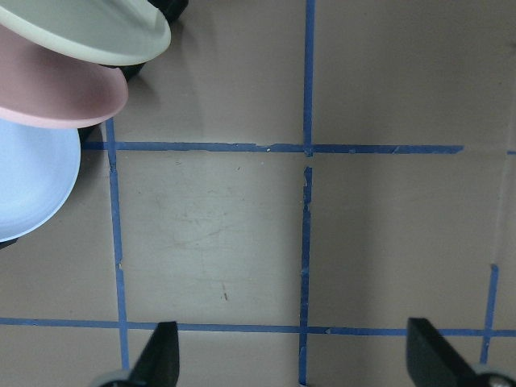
The hand-frame displacement from the fingertips to the plate at <115, 32> is 137 mm left, 176 mm up and 177 mm forward.
